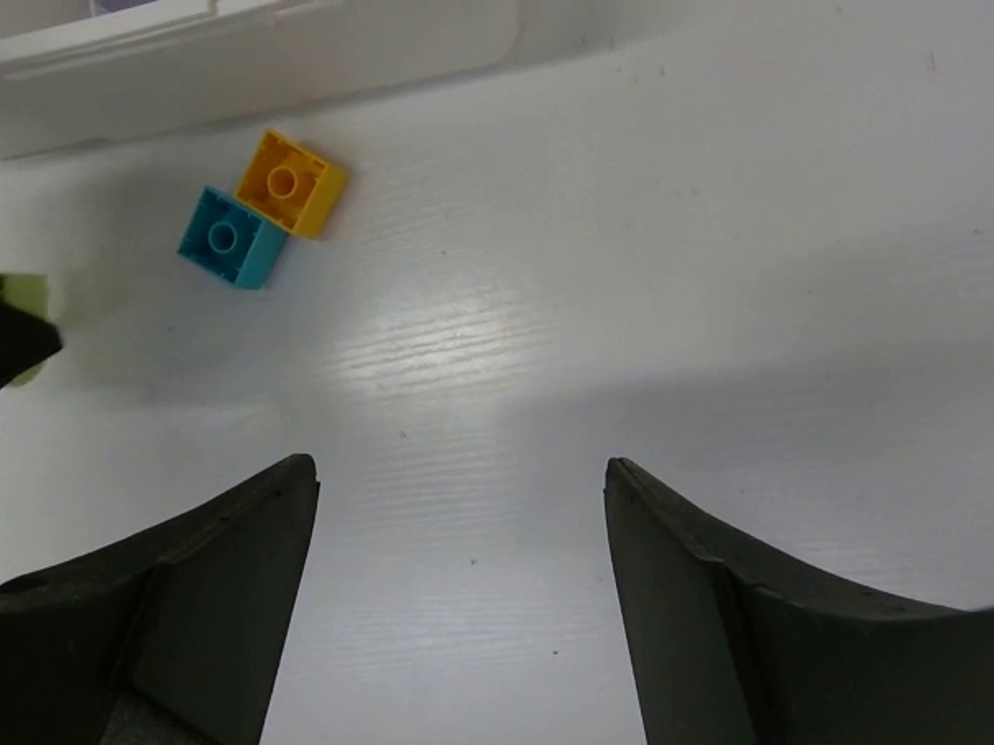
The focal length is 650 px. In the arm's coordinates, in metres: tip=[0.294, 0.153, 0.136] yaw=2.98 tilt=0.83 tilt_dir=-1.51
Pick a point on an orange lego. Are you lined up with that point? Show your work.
Orange lego: pixel (291, 185)
Where the gripper would land if it went straight down: (539, 417)
Offset right in the picture ≈ -0.104 m
Offset up in the picture ≈ 0.097 m
Picture right, in the arm's axes = (cos(yaw), sin(yaw)) = (cos(2.98), sin(2.98)) = (-0.987, 0.161)
Picture up, in the arm's axes = (-sin(yaw), cos(yaw)) = (-0.161, -0.987)
Move = offset right · picture right + offset up · picture up = -0.104 · (-0.987, 0.161) + 0.097 · (-0.161, -0.987) = (0.087, -0.112) m
Target = tip + move = (0.294, 0.153) + (0.087, -0.112) = (0.381, 0.041) m
Distance to move = √(0.087² + (-0.112)²) = 0.142 m
Lined up (within 0.02 m)? 0.142 ≥ 0.02, so no
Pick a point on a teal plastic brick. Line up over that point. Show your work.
Teal plastic brick: pixel (229, 239)
Where the gripper would land if it went straight down: (539, 417)
Offset right in the picture ≈ -0.131 m
Offset up in the picture ≈ 0.074 m
Picture right, in the arm's axes = (cos(yaw), sin(yaw)) = (cos(2.98), sin(2.98)) = (-0.987, 0.161)
Picture up, in the arm's axes = (-sin(yaw), cos(yaw)) = (-0.161, -0.987)
Move = offset right · picture right + offset up · picture up = -0.131 · (-0.987, 0.161) + 0.074 · (-0.161, -0.987) = (0.117, -0.094) m
Target = tip + move = (0.294, 0.153) + (0.117, -0.094) = (0.411, 0.059) m
Distance to move = √(0.117² + (-0.094)²) = 0.150 m
Lined up to begin with (within 0.02 m)? 0.150 ≥ 0.02, so no
